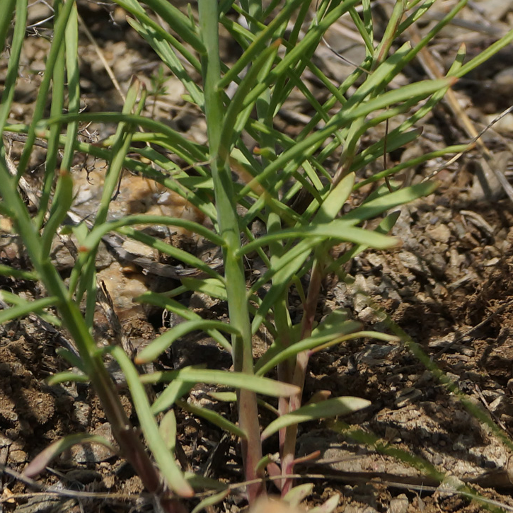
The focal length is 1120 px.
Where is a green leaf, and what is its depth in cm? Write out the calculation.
Position in the image: (151, 426)
Edge pixels: (115, 346), (182, 495)
Size in the image = sqrt((182 - 115)^2 + (495 - 346)^2) = 163 px
True size: about 3.5 cm
Depth = focal length * true size / size in the image = 1120 * 3.5 / 163 = 24.0 cm
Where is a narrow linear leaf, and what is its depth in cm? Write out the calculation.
Position in the image: (316, 413)
Edge pixels: (262, 432), (370, 400)
Size in the image = sqrt((370 - 262)^2 + (432 - 400)^2) = 113 px
True size: about 2.8 cm
Depth = focal length * true size / size in the image = 1120 * 2.8 / 113 = 27.8 cm
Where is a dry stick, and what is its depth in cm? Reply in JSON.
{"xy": [504, 182], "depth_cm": 40.4}
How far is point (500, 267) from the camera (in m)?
0.383
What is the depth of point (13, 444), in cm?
32.4
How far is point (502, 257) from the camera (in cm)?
38.9
